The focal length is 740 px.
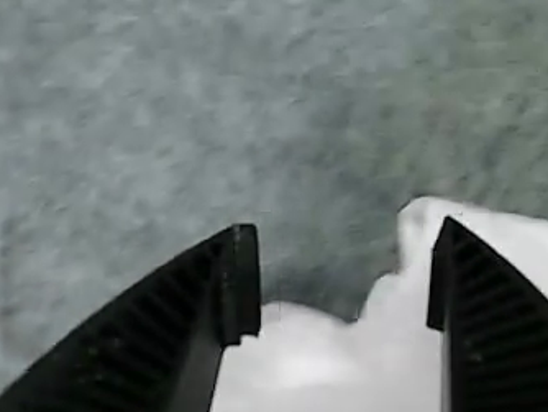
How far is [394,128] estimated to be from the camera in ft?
0.55

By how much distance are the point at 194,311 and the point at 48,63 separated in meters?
0.07

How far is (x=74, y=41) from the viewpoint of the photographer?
0.507 feet

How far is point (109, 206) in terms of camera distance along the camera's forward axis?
0.533 feet

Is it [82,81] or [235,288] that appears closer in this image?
[235,288]

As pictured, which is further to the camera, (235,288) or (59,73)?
(59,73)

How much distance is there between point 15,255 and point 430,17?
4.10 inches

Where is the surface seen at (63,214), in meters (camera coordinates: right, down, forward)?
(-0.045, 0.002, 0.161)

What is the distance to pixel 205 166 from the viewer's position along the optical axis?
16.4 cm

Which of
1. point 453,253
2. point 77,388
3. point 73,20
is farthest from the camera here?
point 73,20

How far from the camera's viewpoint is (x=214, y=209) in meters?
0.17

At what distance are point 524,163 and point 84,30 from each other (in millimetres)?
105

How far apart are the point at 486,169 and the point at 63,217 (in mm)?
97

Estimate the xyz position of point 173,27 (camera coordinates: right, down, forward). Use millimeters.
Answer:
(-22, -38, 156)

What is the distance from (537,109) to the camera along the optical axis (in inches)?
6.84

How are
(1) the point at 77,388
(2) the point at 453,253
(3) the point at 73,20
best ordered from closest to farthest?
(1) the point at 77,388 < (2) the point at 453,253 < (3) the point at 73,20

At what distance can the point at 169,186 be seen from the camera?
16.3cm

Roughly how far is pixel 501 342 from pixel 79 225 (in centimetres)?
9.6

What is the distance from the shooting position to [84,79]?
0.514 feet

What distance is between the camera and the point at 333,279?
0.17 meters

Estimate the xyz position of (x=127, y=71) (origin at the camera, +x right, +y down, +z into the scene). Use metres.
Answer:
(-0.031, -0.029, 0.157)

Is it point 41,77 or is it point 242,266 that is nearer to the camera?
point 242,266

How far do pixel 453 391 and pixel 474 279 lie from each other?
0.086 ft
